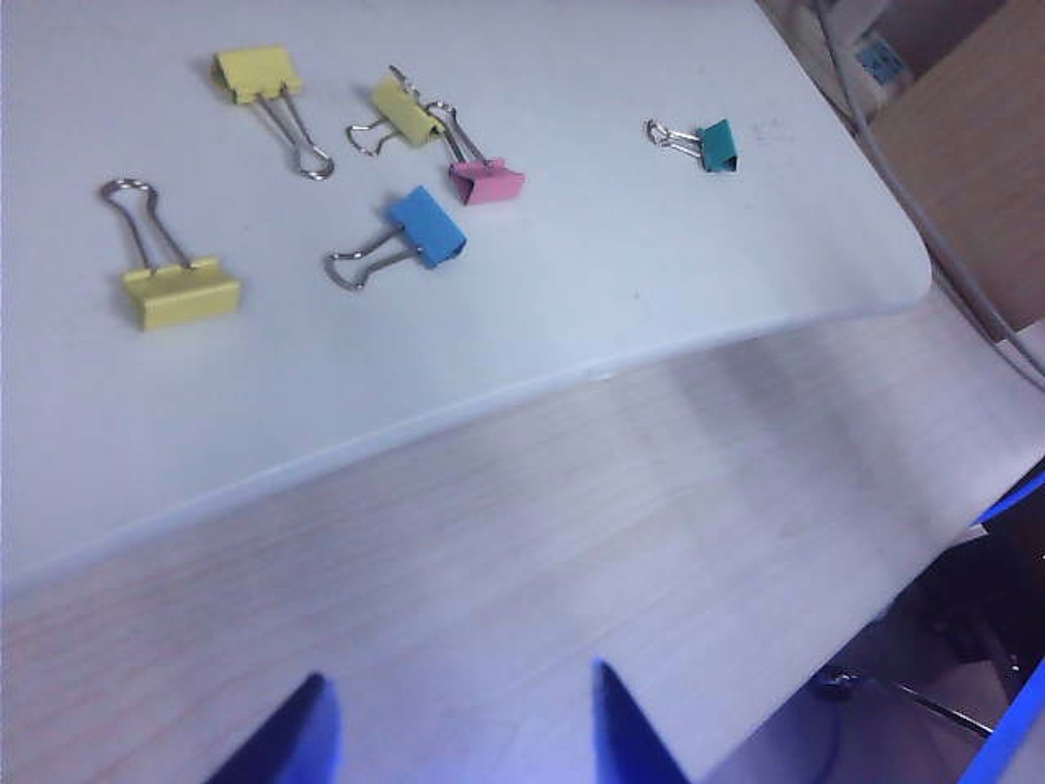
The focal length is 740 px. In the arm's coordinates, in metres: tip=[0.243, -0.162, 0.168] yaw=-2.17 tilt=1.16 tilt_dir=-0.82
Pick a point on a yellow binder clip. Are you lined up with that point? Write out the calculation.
Yellow binder clip: at (258, 74)
Where the gripper would land, going straight down: (295, 781)
Error right in the image ~ -0.056 m
Error up in the image ~ 0.201 m
Image right, in the arm's axes = (cos(yaw), sin(yaw)) = (cos(-2.17), sin(-2.17)) = (-0.564, -0.826)
Image up, in the arm's axes = (-sin(yaw), cos(yaw)) = (0.826, -0.564)
Move = error right * image right + error up * image up = -0.056 * (-0.564, -0.826) + 0.201 * (0.826, -0.564) = (0.198, -0.067) m
Target = tip + move = (0.243, -0.162) + (0.198, -0.067) = (0.441, -0.229) m
Distance to move = sqrt(0.198**2 + (-0.067)**2) = 0.209 m
Lined up (within 0.02 m)? 0.209 >= 0.02, so no
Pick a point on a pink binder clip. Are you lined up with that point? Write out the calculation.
Pink binder clip: at (484, 180)
Where the gripper would land, going straight down: (295, 781)
Error right in the image ~ 0.025 m
Error up in the image ~ 0.196 m
Image right, in the arm's axes = (cos(yaw), sin(yaw)) = (cos(-2.17), sin(-2.17)) = (-0.564, -0.826)
Image up, in the arm's axes = (-sin(yaw), cos(yaw)) = (0.826, -0.564)
Move = error right * image right + error up * image up = 0.025 * (-0.564, -0.826) + 0.196 * (0.826, -0.564) = (0.148, -0.131) m
Target = tip + move = (0.243, -0.162) + (0.148, -0.131) = (0.391, -0.293) m
Distance to move = sqrt(0.148**2 + (-0.131)**2) = 0.198 m
Lined up (within 0.02 m)? 0.198 >= 0.02, so no
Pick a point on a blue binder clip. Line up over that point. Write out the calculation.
Blue binder clip: at (436, 240)
Where the gripper would land, going straight down: (295, 781)
Error right in the image ~ 0.011 m
Error up in the image ~ 0.163 m
Image right, in the arm's axes = (cos(yaw), sin(yaw)) = (cos(-2.17), sin(-2.17)) = (-0.564, -0.826)
Image up, in the arm's axes = (-sin(yaw), cos(yaw)) = (0.826, -0.564)
Move = error right * image right + error up * image up = 0.011 * (-0.564, -0.826) + 0.163 * (0.826, -0.564) = (0.128, -0.101) m
Target = tip + move = (0.243, -0.162) + (0.128, -0.101) = (0.371, -0.263) m
Distance to move = sqrt(0.128**2 + (-0.101)**2) = 0.163 m
Lined up before the move (within 0.02 m)? 0.163 >= 0.02, so no
